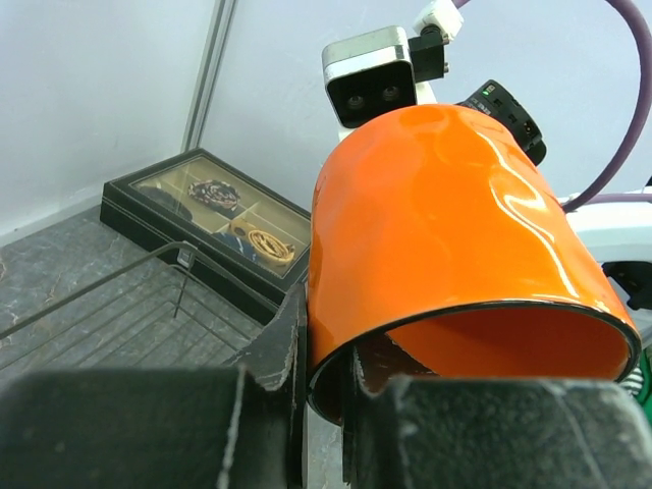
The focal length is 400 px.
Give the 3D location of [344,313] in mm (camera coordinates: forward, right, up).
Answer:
(97, 3, -16)

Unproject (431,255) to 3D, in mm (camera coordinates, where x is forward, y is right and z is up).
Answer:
(92, 23, -2)

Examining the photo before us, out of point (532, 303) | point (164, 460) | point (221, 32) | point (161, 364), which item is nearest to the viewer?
point (164, 460)

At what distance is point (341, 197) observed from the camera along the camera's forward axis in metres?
0.124

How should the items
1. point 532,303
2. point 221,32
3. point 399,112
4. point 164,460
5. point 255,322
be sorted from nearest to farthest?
point 164,460 < point 532,303 < point 399,112 < point 255,322 < point 221,32

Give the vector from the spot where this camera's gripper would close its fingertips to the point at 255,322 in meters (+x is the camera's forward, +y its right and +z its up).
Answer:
(0.481, -0.119, -0.102)

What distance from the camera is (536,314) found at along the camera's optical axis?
133mm

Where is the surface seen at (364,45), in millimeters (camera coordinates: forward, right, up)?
(186, 15, 94)

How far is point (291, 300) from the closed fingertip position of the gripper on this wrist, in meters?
0.026

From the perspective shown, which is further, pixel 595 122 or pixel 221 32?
pixel 221 32

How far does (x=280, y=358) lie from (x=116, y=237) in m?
0.654

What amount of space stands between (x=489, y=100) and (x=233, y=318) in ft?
1.588

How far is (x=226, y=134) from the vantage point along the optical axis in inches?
34.68

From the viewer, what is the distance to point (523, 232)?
93mm

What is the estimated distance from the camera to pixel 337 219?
120 millimetres

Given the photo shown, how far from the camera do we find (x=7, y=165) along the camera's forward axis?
529 mm

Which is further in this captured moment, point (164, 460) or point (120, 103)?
point (120, 103)

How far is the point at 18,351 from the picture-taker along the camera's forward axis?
45.1 cm

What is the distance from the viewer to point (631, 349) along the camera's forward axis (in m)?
0.100

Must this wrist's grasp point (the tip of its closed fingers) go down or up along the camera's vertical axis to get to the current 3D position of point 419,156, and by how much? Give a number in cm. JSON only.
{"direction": "up", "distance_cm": 4.4}

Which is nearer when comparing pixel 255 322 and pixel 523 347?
pixel 523 347

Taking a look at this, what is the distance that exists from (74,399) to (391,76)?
0.619ft

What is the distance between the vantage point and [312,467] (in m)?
0.070

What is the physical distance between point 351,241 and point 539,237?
0.151ft

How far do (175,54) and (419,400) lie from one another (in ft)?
2.721

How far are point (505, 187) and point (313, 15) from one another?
0.740 meters

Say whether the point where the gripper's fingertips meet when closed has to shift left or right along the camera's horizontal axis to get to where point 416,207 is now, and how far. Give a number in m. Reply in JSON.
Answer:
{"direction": "right", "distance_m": 0.023}
